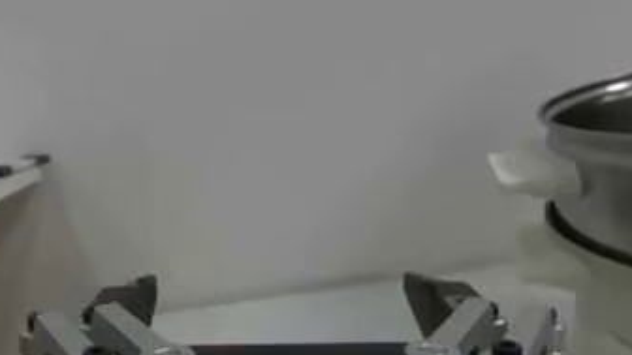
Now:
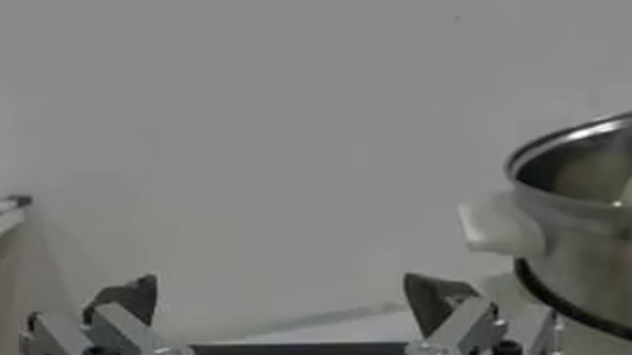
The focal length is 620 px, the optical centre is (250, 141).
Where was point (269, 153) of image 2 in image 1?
[289, 113]
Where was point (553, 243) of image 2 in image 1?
[590, 181]
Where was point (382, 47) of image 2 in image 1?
[406, 7]
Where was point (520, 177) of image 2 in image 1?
[555, 120]
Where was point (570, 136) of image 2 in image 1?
[609, 87]
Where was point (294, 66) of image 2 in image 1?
[316, 25]
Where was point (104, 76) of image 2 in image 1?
[124, 33]
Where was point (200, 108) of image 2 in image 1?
[220, 66]
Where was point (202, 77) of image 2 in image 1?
[222, 36]
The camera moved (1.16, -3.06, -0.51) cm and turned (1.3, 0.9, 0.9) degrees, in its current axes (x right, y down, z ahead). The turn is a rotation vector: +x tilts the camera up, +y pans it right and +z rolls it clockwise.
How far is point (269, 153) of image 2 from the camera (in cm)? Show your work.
Match in image 1: (289, 113)
Lens distortion: small
With the camera's turn undone = (289, 113) rotated by (-1.3, -0.9, -0.9) degrees = (279, 127)
Parallax in y = 127 - 153 = -26 px
Pixels from centre = 127 - 141 = -14 px
Depth = (focal length · move down - pixels from centre · move ahead) / parallax = (620 · (-3.06) - (-14) · (-0.51)) / (-26) = (-1897.2 - 7.14) / (-26) = -1904.34 / (-26) = 73.2 cm
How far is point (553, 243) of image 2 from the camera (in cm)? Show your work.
Match in image 1: (590, 181)
Lens distortion: small
With the camera's turn undone = (590, 181) rotated by (-1.3, -0.9, -0.9) degrees = (579, 190)
Parallax in y = 190 - 243 = -53 px
Pixels from centre = 190 - 141 = 49 px
Depth = (focal length · move down - pixels from centre · move ahead) / parallax = (620 · (-3.06) - 49 · (-0.51)) / (-53) = (-1897.2 - (-24.99)) / (-53) = -1872.21 / (-53) = 35.3 cm
